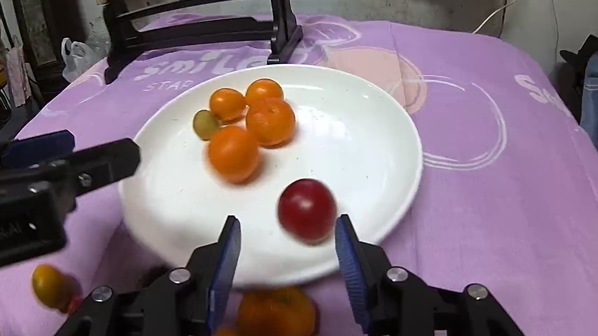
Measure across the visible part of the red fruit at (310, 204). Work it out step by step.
Physical size ≈ 3.7 cm
Edge pixels: (293, 235), (323, 183)
Apparent size = sqrt((323 - 293)^2 + (235 - 183)^2) = 60 px
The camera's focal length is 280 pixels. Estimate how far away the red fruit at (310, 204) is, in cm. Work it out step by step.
Depth = focal length * physical size / apparent size = 280 * 3.7 / 60 = 17.3 cm
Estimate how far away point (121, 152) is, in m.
0.111
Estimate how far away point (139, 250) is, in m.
0.188
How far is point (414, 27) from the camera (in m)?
0.420
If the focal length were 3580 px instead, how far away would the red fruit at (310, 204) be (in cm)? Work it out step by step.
Depth = focal length * physical size / apparent size = 3580 * 3.7 / 60 = 220.8 cm
